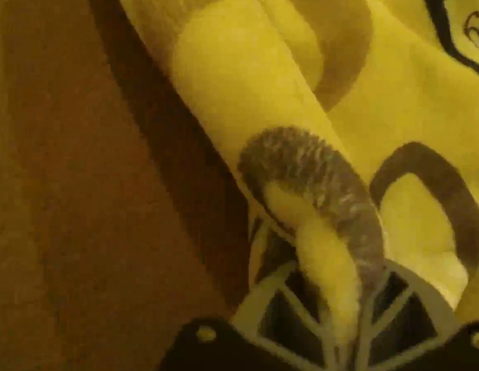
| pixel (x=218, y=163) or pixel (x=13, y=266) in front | pixel (x=13, y=266) |
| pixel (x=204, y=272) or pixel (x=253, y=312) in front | pixel (x=253, y=312) |
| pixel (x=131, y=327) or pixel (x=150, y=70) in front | pixel (x=131, y=327) |
